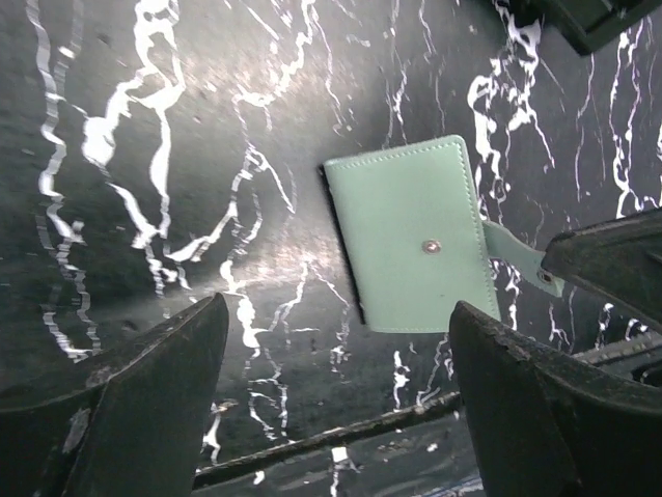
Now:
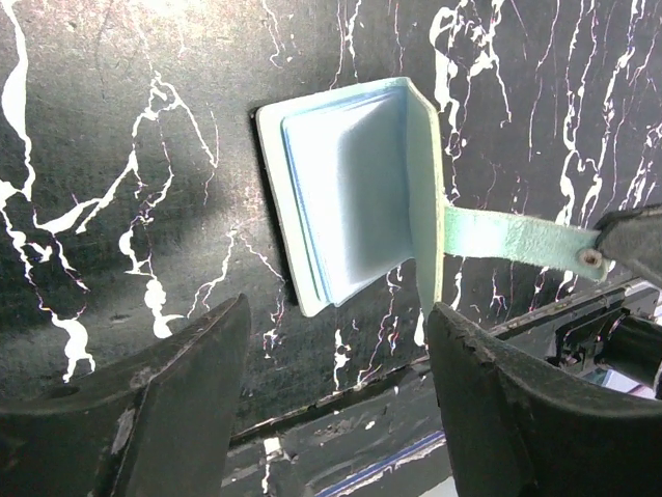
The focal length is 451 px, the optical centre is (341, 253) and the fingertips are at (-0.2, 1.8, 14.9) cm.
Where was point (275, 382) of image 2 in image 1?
[341, 394]
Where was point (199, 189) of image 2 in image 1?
[281, 229]
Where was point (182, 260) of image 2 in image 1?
[266, 285]
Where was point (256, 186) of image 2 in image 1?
[325, 226]
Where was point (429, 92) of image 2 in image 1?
[471, 146]
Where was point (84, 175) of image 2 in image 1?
[199, 219]
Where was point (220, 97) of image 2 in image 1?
[296, 160]
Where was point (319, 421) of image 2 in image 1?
[382, 437]
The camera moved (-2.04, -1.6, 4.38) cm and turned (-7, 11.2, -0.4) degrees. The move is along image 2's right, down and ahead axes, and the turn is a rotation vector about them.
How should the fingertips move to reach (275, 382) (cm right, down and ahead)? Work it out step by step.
In image 1: (341, 394)
Lens distortion: small
Without the rotation = (341, 394) rotated by (7, -11.2, 0.4) degrees = (252, 337)
Parallax in y = 337 − 382 = -45 px
Pixels from centre = 337 − 253 = 84 px
Depth = (focal length × move down − pixels from centre × move ahead) / parallax = (451 × (-1.6) − 84 × 4.38) / (-45) = (-721.6 − 367.92) / (-45) = -1089.52 / (-45) = 24.2 cm
Right of the camera = (x − centre x) × depth / focal length = (275 − 341) × 24.2 / 451 = -3.5 cm
Down from the camera = (y − centre y) × depth / focal length = (382 − 253) × 24.2 / 451 = 6.9 cm
From the fingertips = (right, down, depth) − fingertips = (-3.5, 6.9, 24.2) − (-0.2, 1.8, 14.9) = (-3.3, 5.1, 9.3) cm
Between the fingers? no
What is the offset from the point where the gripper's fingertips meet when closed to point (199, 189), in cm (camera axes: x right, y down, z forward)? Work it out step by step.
In image 1: (281, 229)
Lens distortion: small
Without the rotation = (281, 229) rotated by (7, -11.2, 0.4) degrees = (186, 170)
Parallax in y = 170 − 189 = -19 px
Pixels from centre = 170 − 253 = -83 px
Depth = (focal length × move down − pixels from centre × move ahead) / parallax = (451 × (-1.6) − (-83) × 4.38) / (-19) = (-721.6 − (-363.54)) / (-19) = -358.06 / (-19) = 18.8 cm
Right of the camera = (x − centre x) × depth / focal length = (199 − 341) × 18.8 / 451 = -5.9 cm
Down from the camera = (y − centre y) × depth / focal length = (189 − 253) × 18.8 / 451 = -2.7 cm
From the fingertips = (right, down, depth) − fingertips = (-5.9, -2.7, 18.8) − (-0.2, 1.8, 14.9) = (-5.7, -4.5, 3.9) cm
Between the fingers? no
